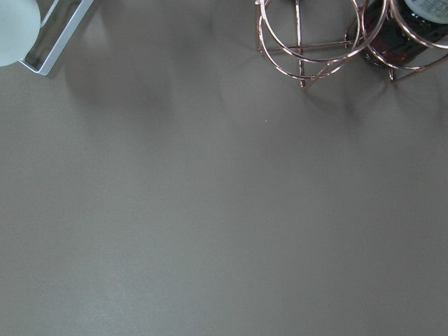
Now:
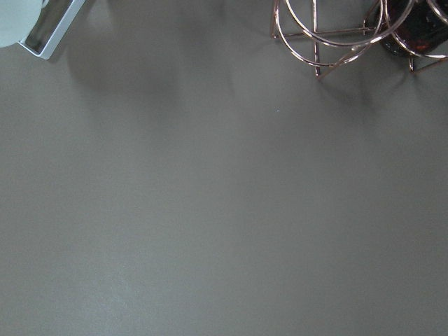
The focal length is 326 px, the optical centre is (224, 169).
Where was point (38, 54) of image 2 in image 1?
[37, 70]
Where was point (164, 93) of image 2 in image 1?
[158, 105]
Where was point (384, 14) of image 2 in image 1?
[361, 29]
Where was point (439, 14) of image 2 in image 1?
[407, 31]
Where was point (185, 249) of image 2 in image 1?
[180, 255]
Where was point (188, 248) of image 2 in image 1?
[182, 254]
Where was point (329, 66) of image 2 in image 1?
[311, 78]
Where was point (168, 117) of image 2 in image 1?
[161, 129]
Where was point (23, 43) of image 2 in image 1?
[23, 61]
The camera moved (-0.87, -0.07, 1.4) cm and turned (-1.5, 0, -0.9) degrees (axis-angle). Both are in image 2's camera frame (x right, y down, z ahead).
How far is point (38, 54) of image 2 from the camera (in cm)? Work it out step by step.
Match in image 1: (37, 70)
Lens distortion: small
With the camera's turn undone = (37, 70) rotated by (1.5, 0, 0.9) degrees = (37, 58)
Parallax in y = 58 - 54 = 4 px, too small to triangulate
Depth by eye ≈ 32.4 cm
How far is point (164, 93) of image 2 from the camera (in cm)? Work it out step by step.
Match in image 1: (158, 105)
Lens distortion: small
With the camera's turn undone = (158, 105) rotated by (1.5, 0, 0.9) degrees = (159, 95)
Parallax in x = 159 - 164 = -5 px, too small to triangulate
Depth by eye ≈ 32.6 cm
